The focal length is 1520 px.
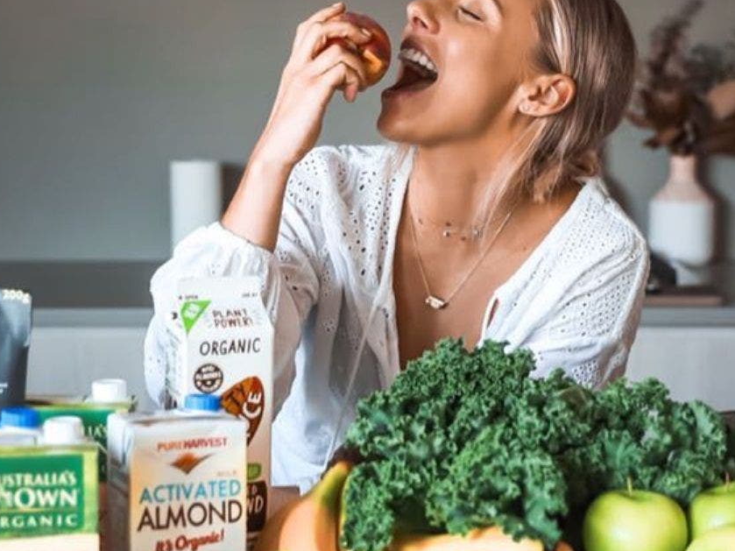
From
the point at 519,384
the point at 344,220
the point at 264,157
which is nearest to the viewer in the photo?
the point at 519,384

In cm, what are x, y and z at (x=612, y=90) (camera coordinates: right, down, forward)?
(34, -25, 210)

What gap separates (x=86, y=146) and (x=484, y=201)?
1704mm

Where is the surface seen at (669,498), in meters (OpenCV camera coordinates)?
(0.26, 0.19, 1.29)

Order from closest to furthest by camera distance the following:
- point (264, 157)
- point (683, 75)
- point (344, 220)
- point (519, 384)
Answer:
point (519, 384) < point (264, 157) < point (344, 220) < point (683, 75)

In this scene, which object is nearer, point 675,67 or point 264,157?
point 264,157

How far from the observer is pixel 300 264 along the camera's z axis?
2.01 m

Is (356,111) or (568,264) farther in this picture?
(356,111)

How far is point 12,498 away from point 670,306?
2.21m

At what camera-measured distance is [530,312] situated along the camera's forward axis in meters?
2.01

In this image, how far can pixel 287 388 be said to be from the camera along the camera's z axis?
189cm

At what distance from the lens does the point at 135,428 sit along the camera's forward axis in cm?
112

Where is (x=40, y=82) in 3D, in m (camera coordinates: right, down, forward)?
(-0.77, -0.45, 3.57)

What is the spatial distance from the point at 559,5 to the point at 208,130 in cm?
170

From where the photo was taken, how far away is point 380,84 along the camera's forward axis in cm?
359

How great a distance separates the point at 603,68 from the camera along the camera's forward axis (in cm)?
207

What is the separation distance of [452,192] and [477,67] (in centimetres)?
21

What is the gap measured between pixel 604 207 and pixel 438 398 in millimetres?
840

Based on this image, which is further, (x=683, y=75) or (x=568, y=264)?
(x=683, y=75)

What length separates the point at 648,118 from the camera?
11.6 feet

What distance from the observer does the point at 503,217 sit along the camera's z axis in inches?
83.9

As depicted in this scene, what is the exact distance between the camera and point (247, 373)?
1303 millimetres

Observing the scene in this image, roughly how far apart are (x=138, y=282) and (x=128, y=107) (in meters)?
0.51
